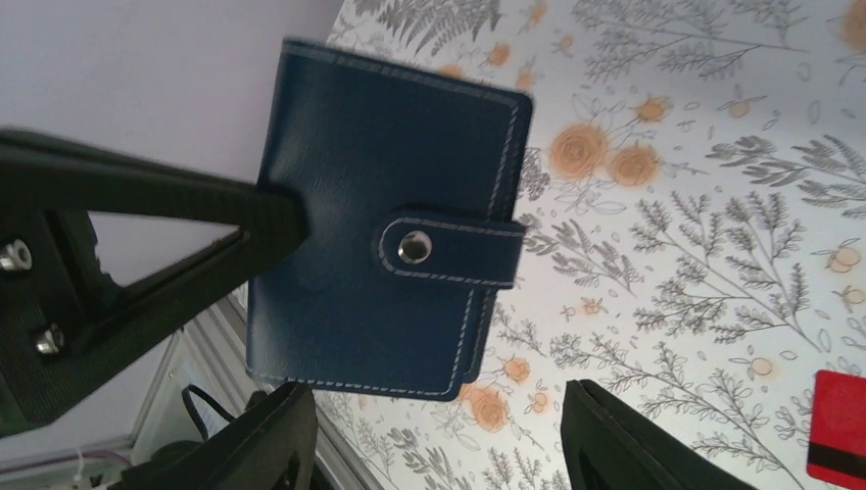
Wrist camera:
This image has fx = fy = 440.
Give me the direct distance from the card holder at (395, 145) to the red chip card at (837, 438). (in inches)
Somewhere around 10.1in.
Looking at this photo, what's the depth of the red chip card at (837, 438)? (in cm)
Maybe 21.4cm.
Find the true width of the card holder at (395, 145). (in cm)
roughly 6.6cm
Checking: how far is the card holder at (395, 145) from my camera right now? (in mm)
About 129mm from the camera.
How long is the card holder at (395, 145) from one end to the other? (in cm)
10.3cm end to end.
